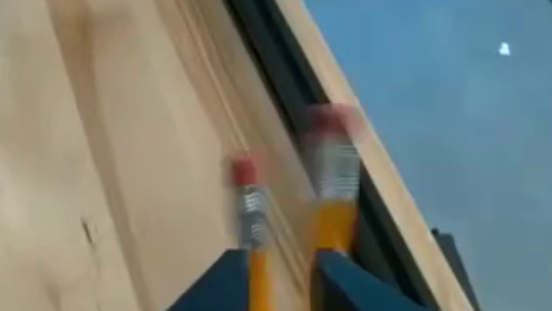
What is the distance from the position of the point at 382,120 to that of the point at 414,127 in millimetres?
80

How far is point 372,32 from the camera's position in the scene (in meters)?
1.477

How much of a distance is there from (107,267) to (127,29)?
133mm

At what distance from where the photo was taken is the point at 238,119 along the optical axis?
28.1cm

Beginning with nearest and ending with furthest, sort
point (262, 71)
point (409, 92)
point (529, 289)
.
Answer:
point (262, 71)
point (529, 289)
point (409, 92)

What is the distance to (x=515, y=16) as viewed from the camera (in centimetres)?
159.6

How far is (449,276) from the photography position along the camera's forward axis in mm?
245

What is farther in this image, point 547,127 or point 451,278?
point 547,127

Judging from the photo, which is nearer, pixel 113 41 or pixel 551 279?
pixel 113 41

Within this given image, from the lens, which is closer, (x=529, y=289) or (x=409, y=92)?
(x=529, y=289)

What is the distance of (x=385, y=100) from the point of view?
137.5 centimetres

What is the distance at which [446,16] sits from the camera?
1.553m

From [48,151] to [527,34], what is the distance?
5.140ft

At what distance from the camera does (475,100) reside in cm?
142.4

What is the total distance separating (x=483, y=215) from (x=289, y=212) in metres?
1.115

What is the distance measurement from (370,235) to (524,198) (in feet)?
3.912

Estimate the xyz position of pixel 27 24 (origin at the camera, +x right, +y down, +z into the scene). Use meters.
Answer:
(-0.132, -0.069, 0.286)

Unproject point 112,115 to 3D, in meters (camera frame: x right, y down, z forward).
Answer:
(-0.081, -0.020, 0.269)

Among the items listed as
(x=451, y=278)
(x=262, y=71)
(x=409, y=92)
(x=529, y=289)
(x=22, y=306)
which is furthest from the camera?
(x=409, y=92)

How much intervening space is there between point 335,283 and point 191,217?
16.9 centimetres

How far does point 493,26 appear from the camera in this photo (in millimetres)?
1564

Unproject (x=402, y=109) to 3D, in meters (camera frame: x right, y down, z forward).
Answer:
(0.304, -0.111, 1.373)

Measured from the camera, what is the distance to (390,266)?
238 mm
